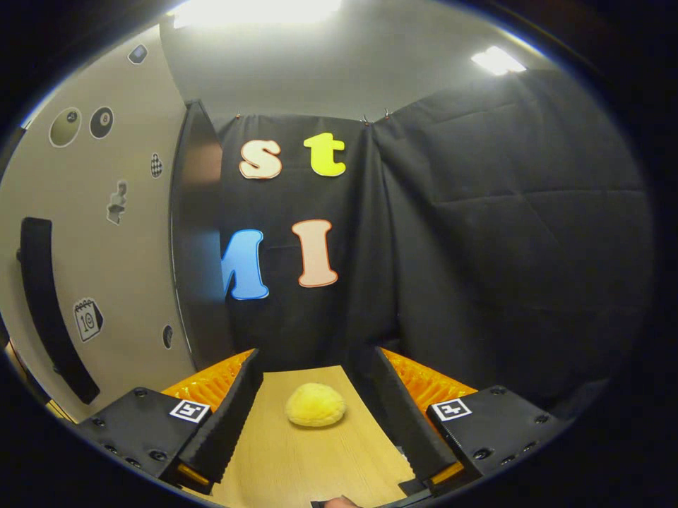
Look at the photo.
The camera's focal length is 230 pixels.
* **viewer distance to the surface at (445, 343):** 71 centimetres
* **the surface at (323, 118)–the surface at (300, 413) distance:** 141 centimetres
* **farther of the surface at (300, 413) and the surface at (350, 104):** the surface at (350, 104)
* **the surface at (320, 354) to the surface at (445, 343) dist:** 53 centimetres
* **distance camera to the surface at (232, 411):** 7 centimetres
